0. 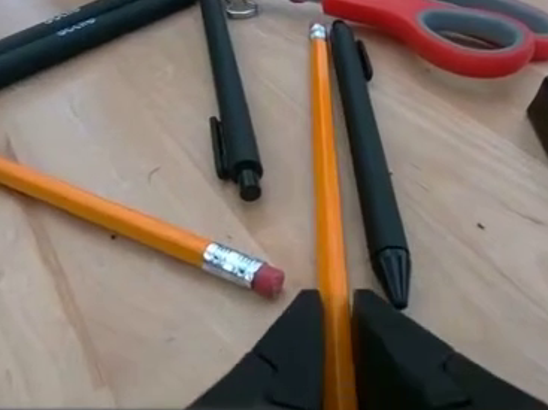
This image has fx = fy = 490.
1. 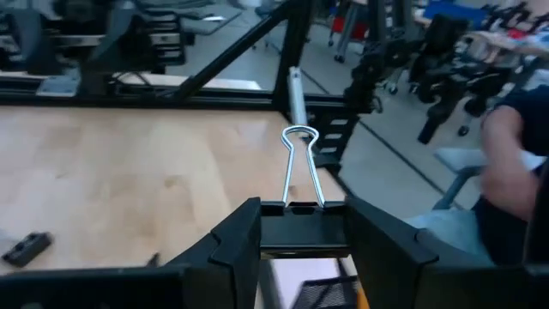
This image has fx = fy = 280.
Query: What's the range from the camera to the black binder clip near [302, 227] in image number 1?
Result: Depth: 9.9 cm.
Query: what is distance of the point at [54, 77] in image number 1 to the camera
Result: It's roughly 49.1 cm from the lens.
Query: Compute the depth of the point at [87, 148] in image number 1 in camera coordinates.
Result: It's roughly 39.7 cm from the lens.
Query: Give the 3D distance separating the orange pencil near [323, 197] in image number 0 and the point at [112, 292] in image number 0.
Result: It's about 5.2 cm.
